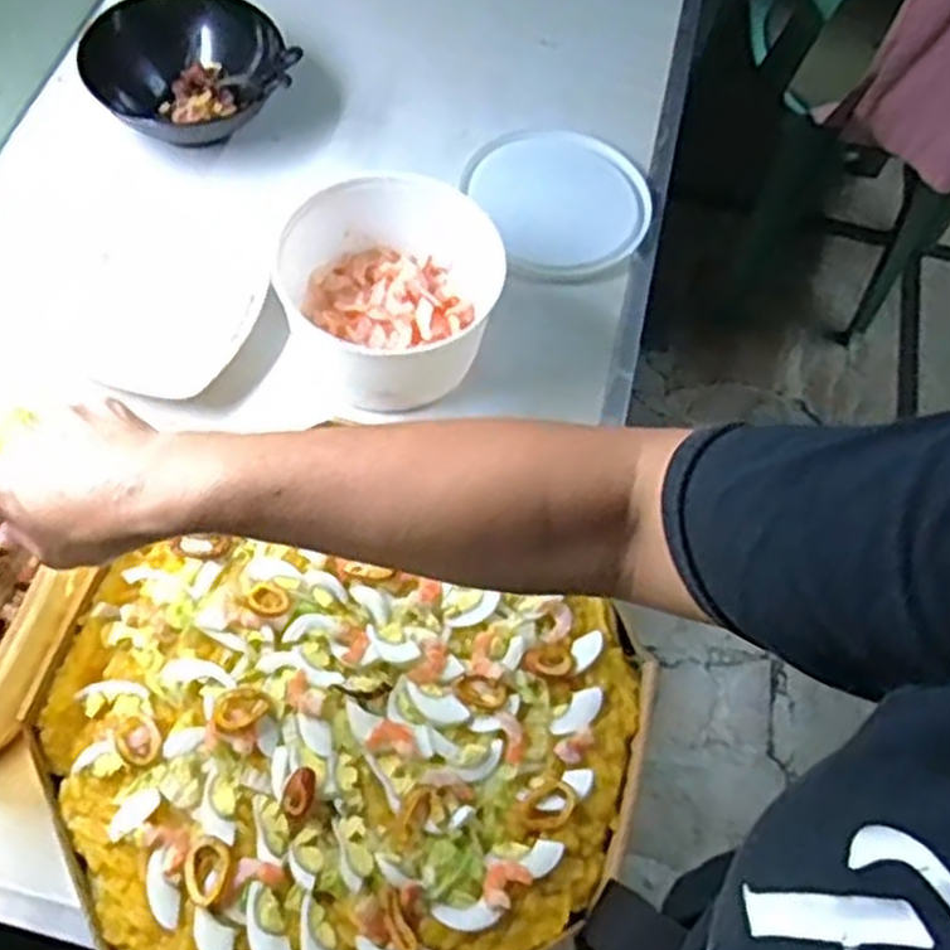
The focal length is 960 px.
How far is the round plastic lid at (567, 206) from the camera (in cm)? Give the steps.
Endpoints: (460, 188), (650, 190)
Physical size ≈ 16.6 cm
Size in the image = √((650 - 460)² + (190 - 188)²) = 190 px
Distance = focal length × physical size / size in the image = 960 × 16.6 / 190 = 83.9 cm
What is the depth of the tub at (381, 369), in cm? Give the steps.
Endpoints: (390, 176), (390, 417)
Physical size ≈ 18.1 cm
Size in the image = 417 - 176 = 241 px
Distance = focal length × physical size / size in the image = 960 × 18.1 / 241 = 72.1 cm
